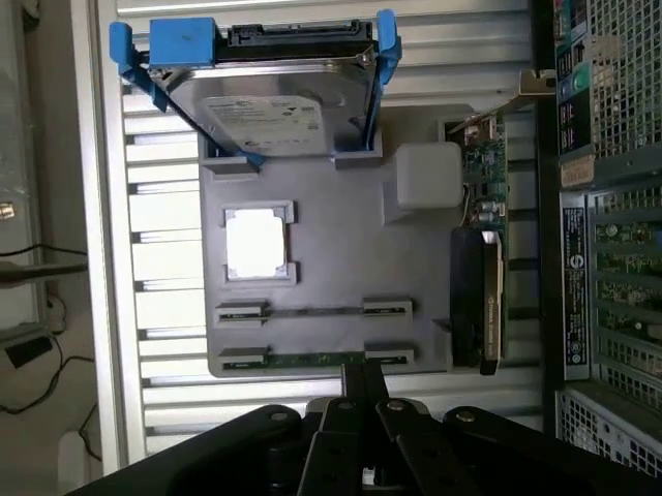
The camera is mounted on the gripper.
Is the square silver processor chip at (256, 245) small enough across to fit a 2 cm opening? no
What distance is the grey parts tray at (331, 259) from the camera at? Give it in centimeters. 31.7 cm
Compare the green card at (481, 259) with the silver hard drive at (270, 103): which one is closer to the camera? the silver hard drive
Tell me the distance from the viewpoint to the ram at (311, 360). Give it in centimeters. 31.6 cm
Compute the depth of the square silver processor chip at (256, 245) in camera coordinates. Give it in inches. 12.0 in
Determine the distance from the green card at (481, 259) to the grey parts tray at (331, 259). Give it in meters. 0.116 m
